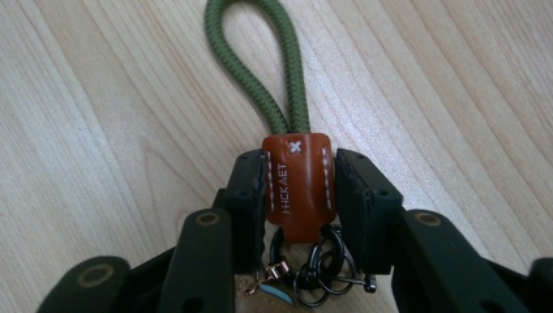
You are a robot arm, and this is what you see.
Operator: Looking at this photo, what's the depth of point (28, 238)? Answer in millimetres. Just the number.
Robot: 113
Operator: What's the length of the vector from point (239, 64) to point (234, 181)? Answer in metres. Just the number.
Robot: 0.053
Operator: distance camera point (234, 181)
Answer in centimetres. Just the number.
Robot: 7.8
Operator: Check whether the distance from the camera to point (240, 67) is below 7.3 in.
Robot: Yes.
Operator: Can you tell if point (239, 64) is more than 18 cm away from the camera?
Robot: No.
